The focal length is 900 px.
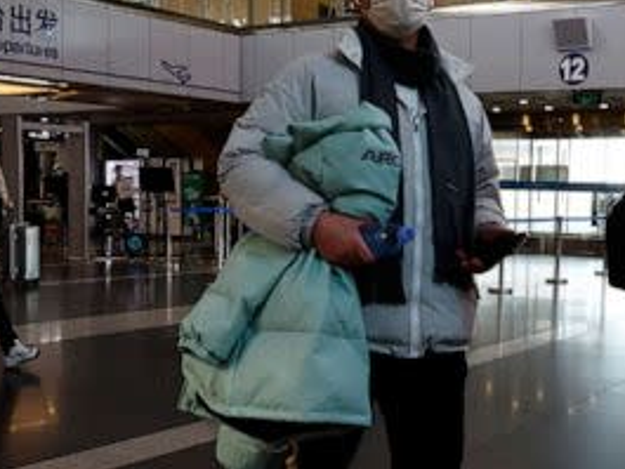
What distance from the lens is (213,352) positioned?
1932 mm

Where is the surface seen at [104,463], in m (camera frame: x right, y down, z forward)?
(-0.90, 1.00, 4.06)

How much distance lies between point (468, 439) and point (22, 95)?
14.4 metres

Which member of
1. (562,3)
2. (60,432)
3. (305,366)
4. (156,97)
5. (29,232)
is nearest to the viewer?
(305,366)

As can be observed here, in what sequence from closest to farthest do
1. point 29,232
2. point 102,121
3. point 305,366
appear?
point 305,366
point 29,232
point 102,121

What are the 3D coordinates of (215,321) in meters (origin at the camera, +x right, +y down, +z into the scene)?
(-0.20, 0.19, 1.95)

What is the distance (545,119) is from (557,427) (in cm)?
1355

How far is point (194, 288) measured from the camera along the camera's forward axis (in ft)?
36.4

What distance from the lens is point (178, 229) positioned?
16.0 m

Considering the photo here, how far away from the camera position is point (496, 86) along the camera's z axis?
14630 millimetres

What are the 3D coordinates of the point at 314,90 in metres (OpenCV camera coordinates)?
(0.01, -0.33, 2.06)

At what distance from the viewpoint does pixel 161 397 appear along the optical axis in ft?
17.6

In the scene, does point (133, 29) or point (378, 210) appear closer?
point (378, 210)

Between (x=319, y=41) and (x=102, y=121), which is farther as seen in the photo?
(x=102, y=121)

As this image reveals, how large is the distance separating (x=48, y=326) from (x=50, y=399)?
291cm

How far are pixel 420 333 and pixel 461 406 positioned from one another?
224 mm

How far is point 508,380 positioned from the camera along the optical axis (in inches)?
220

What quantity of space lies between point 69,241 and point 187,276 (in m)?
4.50

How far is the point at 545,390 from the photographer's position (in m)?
5.31

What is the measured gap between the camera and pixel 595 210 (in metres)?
17.2

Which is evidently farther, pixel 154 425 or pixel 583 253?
pixel 583 253

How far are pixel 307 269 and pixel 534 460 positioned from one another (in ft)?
7.94

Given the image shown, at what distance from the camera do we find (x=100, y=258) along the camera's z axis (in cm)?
1581
